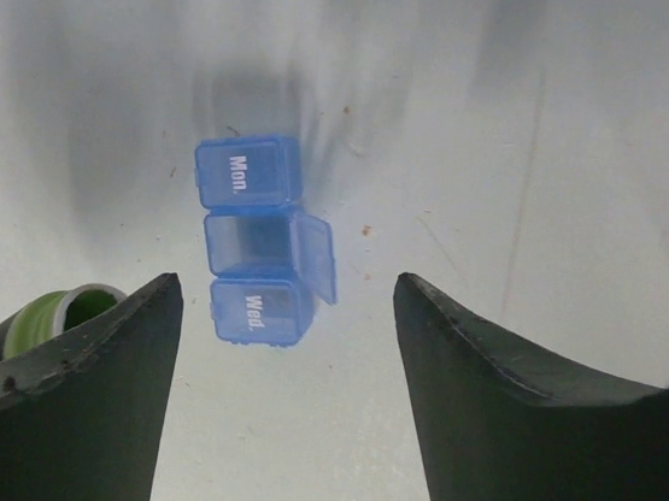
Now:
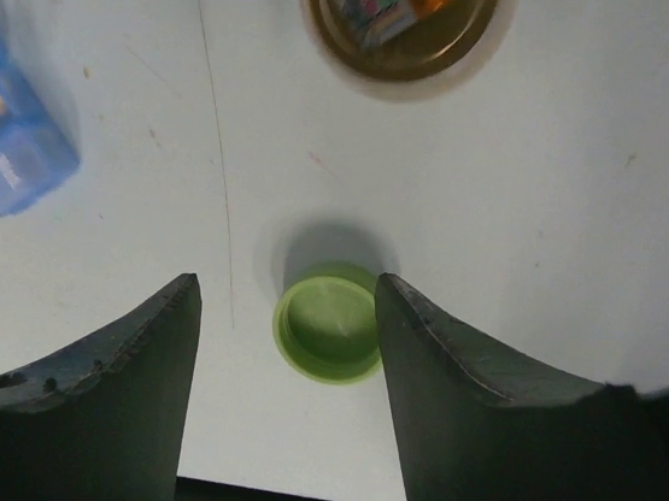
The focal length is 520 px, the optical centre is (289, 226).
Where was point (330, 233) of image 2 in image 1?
hidden
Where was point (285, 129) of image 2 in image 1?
[579, 350]
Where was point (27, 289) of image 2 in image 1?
[219, 407]
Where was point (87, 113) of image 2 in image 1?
[352, 269]
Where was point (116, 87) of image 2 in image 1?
[395, 255]
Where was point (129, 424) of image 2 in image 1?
on the gripper
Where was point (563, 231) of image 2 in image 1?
out of view
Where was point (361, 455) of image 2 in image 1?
out of view
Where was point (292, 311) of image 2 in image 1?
out of view
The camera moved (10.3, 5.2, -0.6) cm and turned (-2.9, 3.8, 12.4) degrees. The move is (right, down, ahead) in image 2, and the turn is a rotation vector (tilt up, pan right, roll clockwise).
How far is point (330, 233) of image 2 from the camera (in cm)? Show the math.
In image 1: hidden, so can't triangulate
Depth by eye ~ 21.4 cm
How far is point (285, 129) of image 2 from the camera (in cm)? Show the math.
In image 1: (579, 350)
Lens distortion: small
Without the rotation = (579, 350) rotated by (2.9, -3.8, -12.4) degrees = (550, 260)
Disparity in x = 550 - 285 = 265 px
Pixels from centre = 550 - 289 = 261 px
Depth = (focal length * move right - pixels from centre * move ahead) / disparity = (520 * 10.3 - 261 * (-0.6)) / 265 = (5356 - (-156.6)) / 265 = 5512.6 / 265 = 20.8 cm
